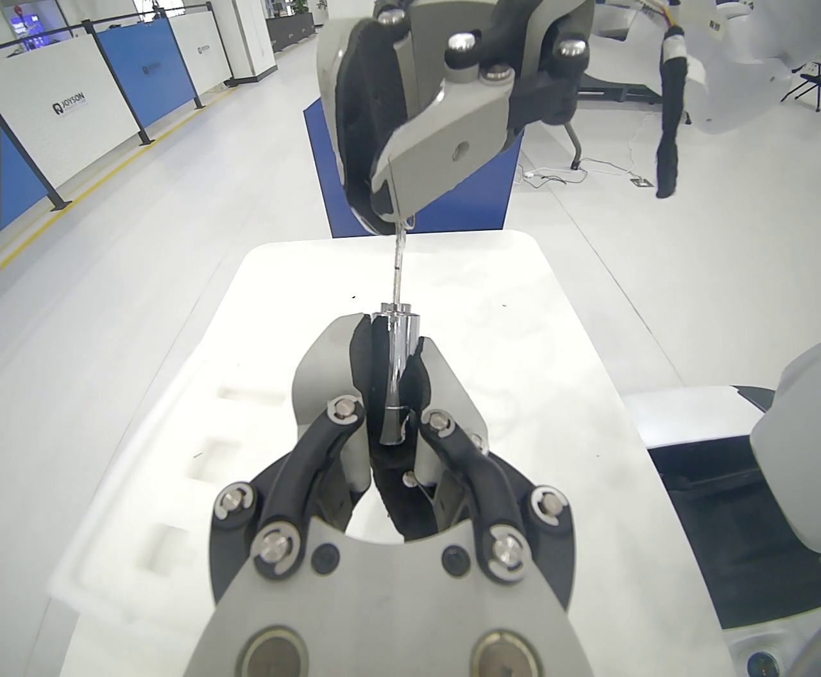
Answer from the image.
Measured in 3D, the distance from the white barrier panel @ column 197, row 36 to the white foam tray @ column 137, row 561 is 6.16 m.
